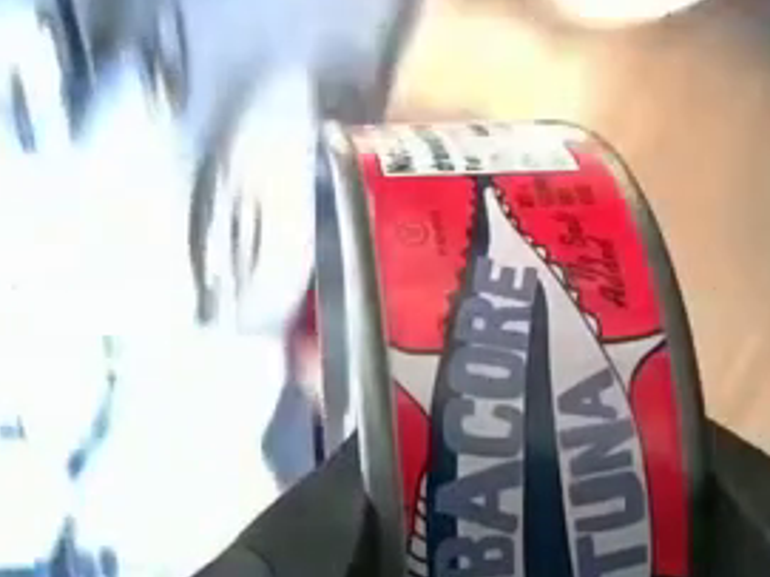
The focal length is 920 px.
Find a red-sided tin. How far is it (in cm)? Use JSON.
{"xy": [529, 402], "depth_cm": 8.8}
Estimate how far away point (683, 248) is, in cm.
24.2
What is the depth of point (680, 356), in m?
0.09
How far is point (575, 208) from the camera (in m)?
0.10
